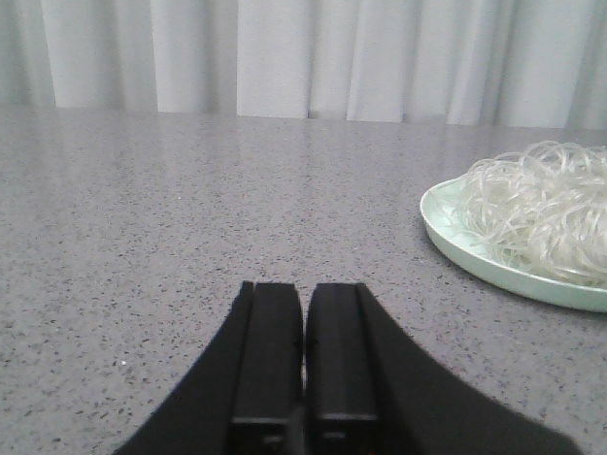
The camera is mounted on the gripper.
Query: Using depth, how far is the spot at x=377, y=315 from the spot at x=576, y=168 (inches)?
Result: 10.3
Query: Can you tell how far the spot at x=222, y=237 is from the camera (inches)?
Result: 13.7
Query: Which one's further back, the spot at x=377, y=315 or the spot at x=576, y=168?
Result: spot at x=576, y=168
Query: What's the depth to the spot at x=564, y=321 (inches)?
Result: 10.3
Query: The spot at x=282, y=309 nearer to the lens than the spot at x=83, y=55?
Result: Yes
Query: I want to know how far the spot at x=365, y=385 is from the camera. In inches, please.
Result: 3.3
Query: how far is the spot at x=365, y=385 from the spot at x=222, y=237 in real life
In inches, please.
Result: 10.8
